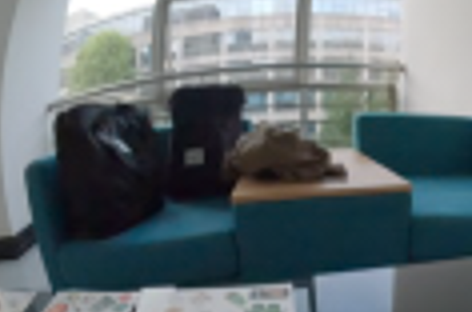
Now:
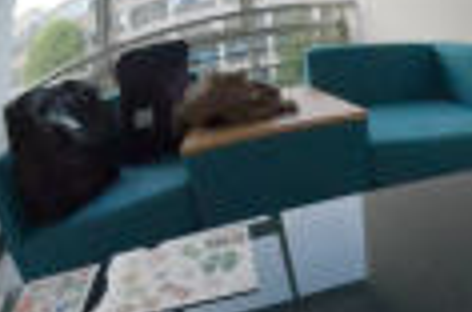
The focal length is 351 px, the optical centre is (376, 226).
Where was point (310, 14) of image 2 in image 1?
[359, 74]
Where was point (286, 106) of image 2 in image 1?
[334, 169]
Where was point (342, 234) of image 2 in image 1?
[373, 300]
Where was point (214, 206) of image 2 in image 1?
[255, 255]
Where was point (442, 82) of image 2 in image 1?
out of view
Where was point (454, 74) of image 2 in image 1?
out of view
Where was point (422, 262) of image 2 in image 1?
out of view
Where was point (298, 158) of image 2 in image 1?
[341, 222]
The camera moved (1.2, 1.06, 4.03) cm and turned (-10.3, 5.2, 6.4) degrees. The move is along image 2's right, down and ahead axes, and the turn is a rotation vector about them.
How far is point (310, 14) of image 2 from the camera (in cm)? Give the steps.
Match in image 1: (359, 74)
Lens distortion: too large to triangulate
Depth by eye: about 243.8 cm
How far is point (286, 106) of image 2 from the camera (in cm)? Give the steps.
Match in image 1: (334, 169)
Lens distortion: too large to triangulate
Depth by eye: about 88.6 cm
